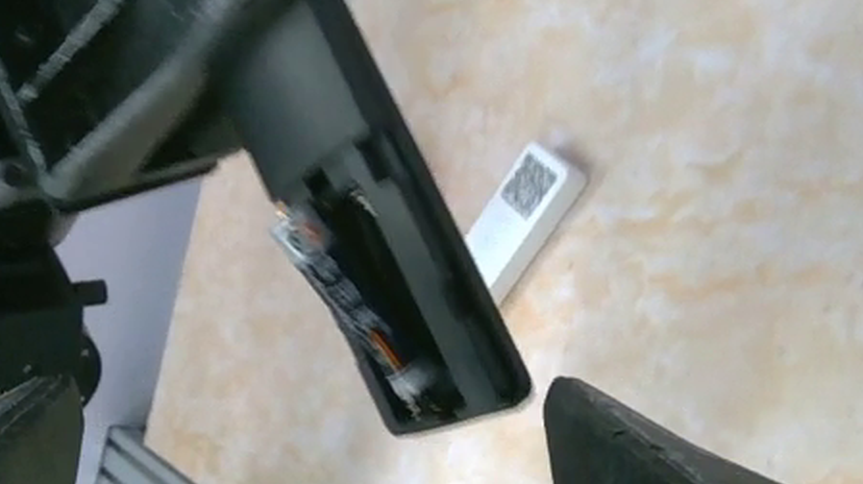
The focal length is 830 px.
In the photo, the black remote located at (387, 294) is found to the right of the gripper.
